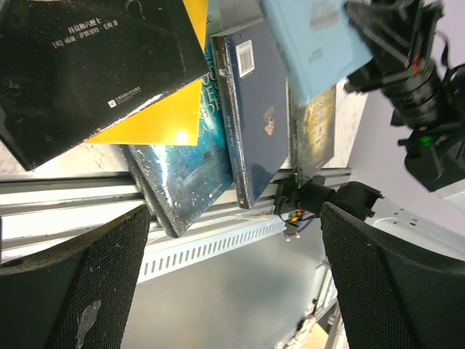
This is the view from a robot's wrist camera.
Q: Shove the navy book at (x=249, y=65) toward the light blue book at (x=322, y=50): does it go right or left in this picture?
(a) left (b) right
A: b
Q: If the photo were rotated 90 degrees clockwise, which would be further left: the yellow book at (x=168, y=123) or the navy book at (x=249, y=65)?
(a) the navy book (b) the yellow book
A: b
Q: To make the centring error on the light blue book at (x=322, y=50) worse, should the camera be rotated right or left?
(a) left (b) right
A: a
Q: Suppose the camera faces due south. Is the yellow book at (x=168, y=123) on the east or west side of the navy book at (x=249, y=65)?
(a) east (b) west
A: a
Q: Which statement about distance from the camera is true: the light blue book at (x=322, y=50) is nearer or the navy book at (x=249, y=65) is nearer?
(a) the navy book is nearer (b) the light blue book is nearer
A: b
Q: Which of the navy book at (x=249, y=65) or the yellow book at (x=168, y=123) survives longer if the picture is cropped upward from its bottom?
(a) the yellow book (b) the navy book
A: b
